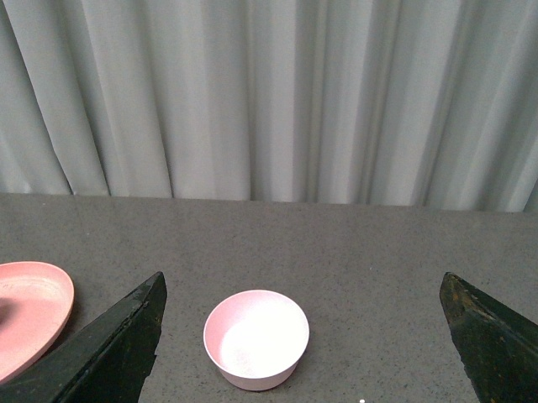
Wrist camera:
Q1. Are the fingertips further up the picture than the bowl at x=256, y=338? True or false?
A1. true

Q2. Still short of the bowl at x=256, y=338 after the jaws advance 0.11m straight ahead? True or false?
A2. true

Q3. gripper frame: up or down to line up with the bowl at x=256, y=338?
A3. down

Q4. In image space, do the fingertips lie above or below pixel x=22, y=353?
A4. above

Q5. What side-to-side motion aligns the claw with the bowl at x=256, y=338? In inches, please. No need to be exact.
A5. 1in left

